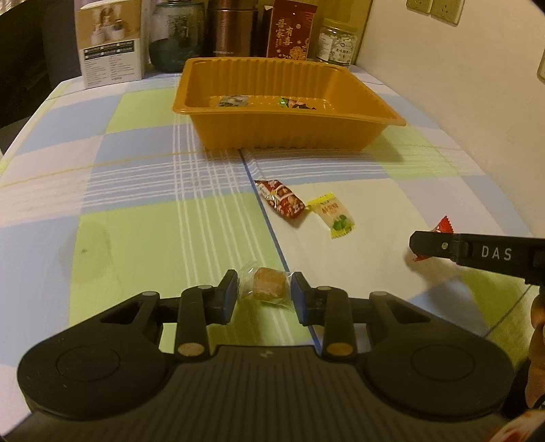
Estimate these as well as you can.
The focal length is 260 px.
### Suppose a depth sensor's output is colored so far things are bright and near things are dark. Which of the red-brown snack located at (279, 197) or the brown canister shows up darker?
the red-brown snack

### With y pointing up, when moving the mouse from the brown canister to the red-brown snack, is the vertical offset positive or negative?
negative

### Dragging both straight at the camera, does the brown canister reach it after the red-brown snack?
yes

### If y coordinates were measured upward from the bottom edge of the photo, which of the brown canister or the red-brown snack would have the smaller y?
the red-brown snack

